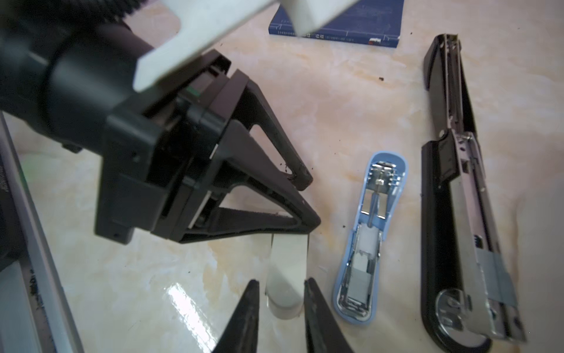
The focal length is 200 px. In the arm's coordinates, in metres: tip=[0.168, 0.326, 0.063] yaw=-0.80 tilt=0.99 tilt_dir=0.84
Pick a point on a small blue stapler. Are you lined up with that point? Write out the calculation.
Small blue stapler: pixel (362, 244)
Where the gripper would land if lowered vertically: (280, 290)
Error right in the image ~ 0.057 m
Error up in the image ~ 0.027 m
Image right, in the arm's axes = (cos(yaw), sin(yaw)) = (cos(-0.80), sin(-0.80)) = (0.697, -0.717)
Image up, in the arm's axes = (-sin(yaw), cos(yaw)) = (0.717, 0.697)
Move = error right * image right + error up * image up = 0.057 * (0.697, -0.717) + 0.027 * (0.717, 0.697) = (0.059, -0.022) m
New position = tip + move = (0.168, 0.326) + (0.059, -0.022) = (0.227, 0.304) m
Distance to move = sqrt(0.059**2 + (-0.022)**2) = 0.063 m
Lined up (within 0.02 m)? 0.063 >= 0.02, so no
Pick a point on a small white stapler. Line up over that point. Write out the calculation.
Small white stapler: pixel (286, 268)
Where the gripper would land if lowered vertically: (280, 290)
Error right in the image ~ 0.003 m
Error up in the image ~ 0.009 m
Image right, in the arm's axes = (cos(yaw), sin(yaw)) = (cos(-0.80), sin(-0.80)) = (0.697, -0.717)
Image up, in the arm's axes = (-sin(yaw), cos(yaw)) = (0.717, 0.697)
Move = error right * image right + error up * image up = 0.003 * (0.697, -0.717) + 0.009 * (0.717, 0.697) = (0.009, 0.004) m
New position = tip + move = (0.168, 0.326) + (0.009, 0.004) = (0.177, 0.330) m
Distance to move = sqrt(0.009**2 + 0.004**2) = 0.010 m
Lined up before the move (within 0.02 m)? 0.010 < 0.02, so yes
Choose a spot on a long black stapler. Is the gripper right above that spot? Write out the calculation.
Long black stapler: pixel (464, 214)
Where the gripper would land if lowered vertically: (280, 290)
Error right in the image ~ 0.125 m
Error up in the image ~ 0.042 m
Image right, in the arm's axes = (cos(yaw), sin(yaw)) = (cos(-0.80), sin(-0.80)) = (0.697, -0.717)
Image up, in the arm's axes = (-sin(yaw), cos(yaw)) = (0.717, 0.697)
Move = error right * image right + error up * image up = 0.125 * (0.697, -0.717) + 0.042 * (0.717, 0.697) = (0.117, -0.060) m
New position = tip + move = (0.168, 0.326) + (0.117, -0.060) = (0.285, 0.266) m
Distance to move = sqrt(0.117**2 + (-0.060)**2) = 0.131 m
Lined up (within 0.02 m)? 0.131 >= 0.02, so no
